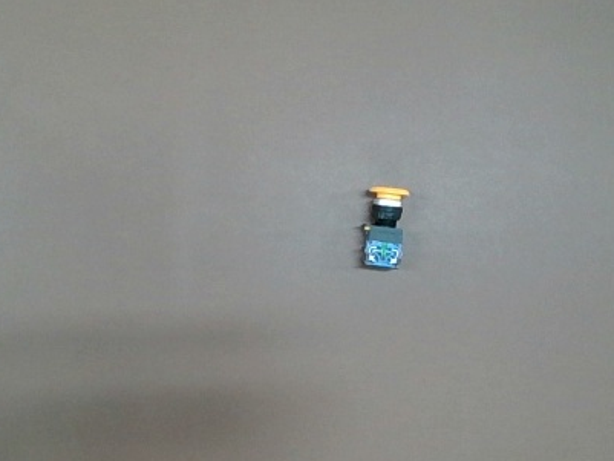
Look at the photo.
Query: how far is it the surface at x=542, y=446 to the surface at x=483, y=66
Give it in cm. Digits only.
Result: 39.2
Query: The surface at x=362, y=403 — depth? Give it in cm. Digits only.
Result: 59.4
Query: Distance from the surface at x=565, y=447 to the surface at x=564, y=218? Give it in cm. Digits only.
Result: 23.7
